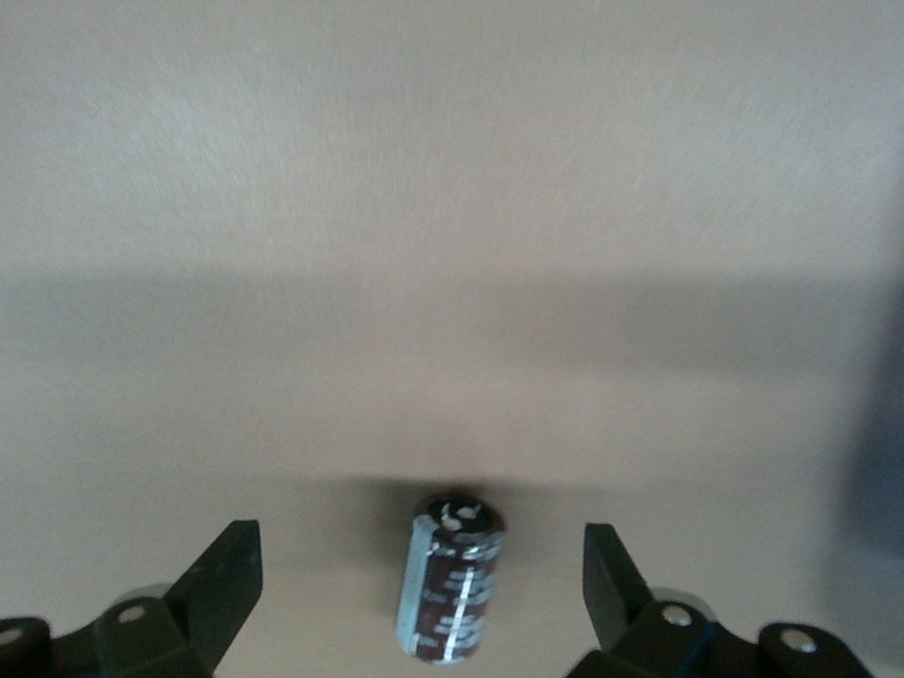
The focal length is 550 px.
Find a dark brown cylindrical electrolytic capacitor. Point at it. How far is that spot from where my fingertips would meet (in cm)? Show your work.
Where the fingertips would meet: pixel (422, 552), depth ≈ 16.4 cm
Dark brown cylindrical electrolytic capacitor: pixel (459, 533), depth ≈ 16.9 cm
Forward = object depth - fingertip depth = 16.9 - 16.4 = 0.5 cm
Right of the fingertips ≈ 1.1 cm
Down from the fingertips ≈ -0.4 cm
Distance = sqrt(forward^2 + right^2 + down^2) = sqrt(0.5^2 + 1.1^2 + (-0.4)^2) = 1.3 cm
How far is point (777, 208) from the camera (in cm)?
16.6
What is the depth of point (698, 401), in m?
0.179
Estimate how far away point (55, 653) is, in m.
0.101
